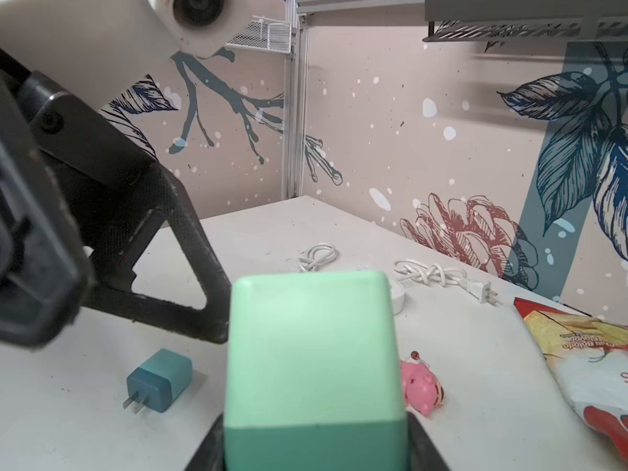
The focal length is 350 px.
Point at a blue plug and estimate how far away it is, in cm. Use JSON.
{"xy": [159, 381], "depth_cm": 32.3}
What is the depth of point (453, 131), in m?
0.641
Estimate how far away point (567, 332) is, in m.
0.399
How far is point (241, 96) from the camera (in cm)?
80.1
